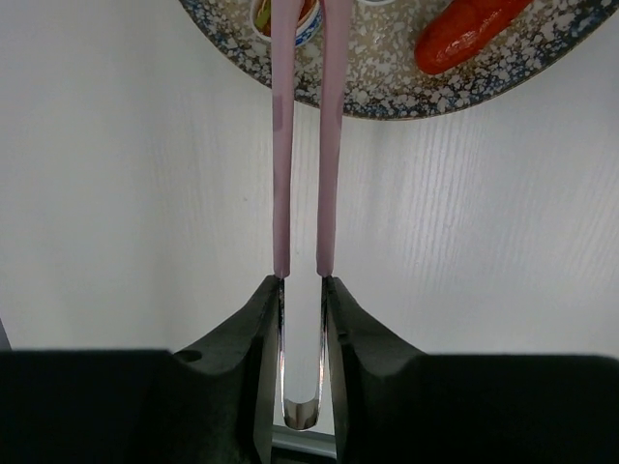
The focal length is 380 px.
**Report the distance the speckled plate at (x=388, y=87) lies ahead of the fingertips along the gripper's heading.**
~0.129 m

**After a 0.3 m push forward along its pointing axis, is the end effector still shy of the food at (x=462, y=29)?**
nope

**sideways offset the food at (x=462, y=29) vs gripper**
right 0.077 m

